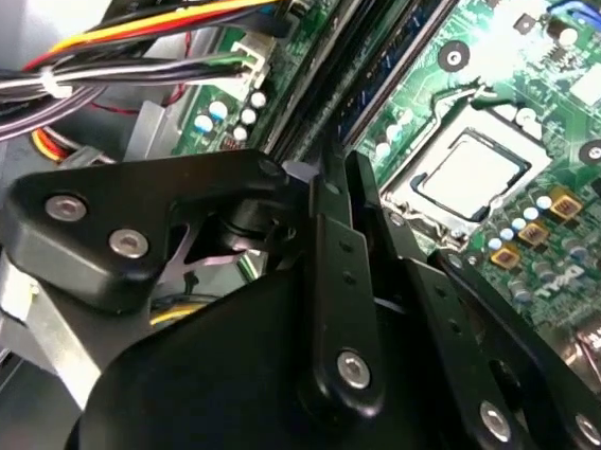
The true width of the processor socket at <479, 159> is 5.6 centimetres.
